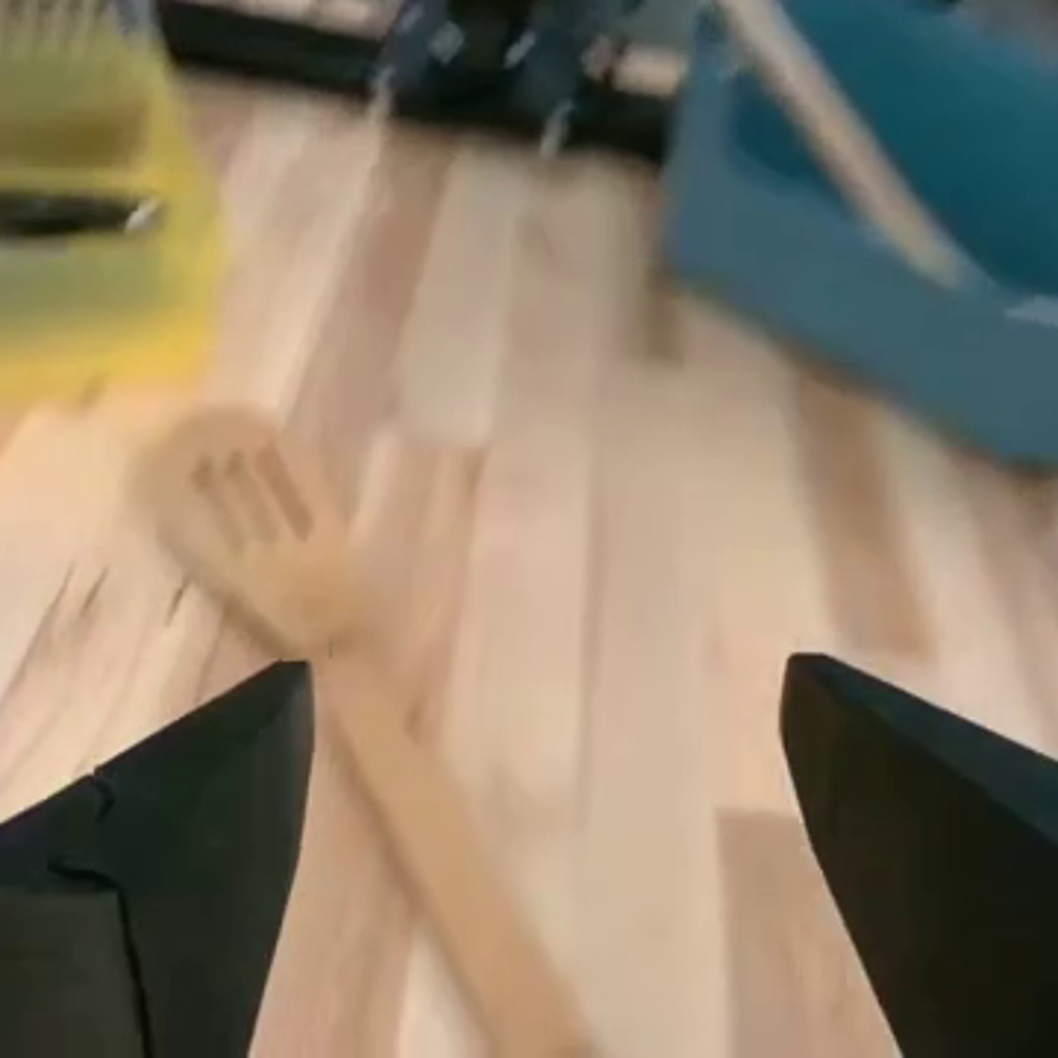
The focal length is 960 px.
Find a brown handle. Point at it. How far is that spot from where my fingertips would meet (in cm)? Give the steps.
Where the fingertips would meet: at (564, 704), depth: about 11.0 cm
Brown handle: at (512, 983), depth: about 24.9 cm
Ahead = object depth - fingertip depth = 24.9 - 11.0 = 13.9 cm
Right of the fingertips: about -0.1 cm
Down from the fingertips: about 9.8 cm
Total distance = sqrt(ahead^2 + right^2 + down^2) = sqrt(13.9^2 + (-0.1)^2 + 9.8^2) = 17.0 cm
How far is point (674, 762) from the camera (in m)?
0.305
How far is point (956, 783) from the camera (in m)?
0.076
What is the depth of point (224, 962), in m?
0.078
